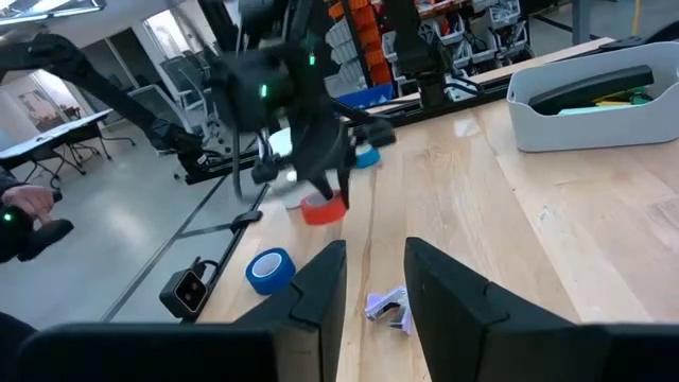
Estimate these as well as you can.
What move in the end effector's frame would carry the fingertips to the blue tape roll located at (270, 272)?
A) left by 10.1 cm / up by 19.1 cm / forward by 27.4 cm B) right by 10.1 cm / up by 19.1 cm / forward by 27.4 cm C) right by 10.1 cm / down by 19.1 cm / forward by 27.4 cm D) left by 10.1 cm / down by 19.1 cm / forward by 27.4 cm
D
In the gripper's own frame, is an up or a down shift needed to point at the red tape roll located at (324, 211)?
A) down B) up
A
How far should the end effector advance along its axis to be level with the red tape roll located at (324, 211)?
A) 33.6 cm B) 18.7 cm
A
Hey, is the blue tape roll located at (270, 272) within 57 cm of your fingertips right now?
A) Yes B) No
A
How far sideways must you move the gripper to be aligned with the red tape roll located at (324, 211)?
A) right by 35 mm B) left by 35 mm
B
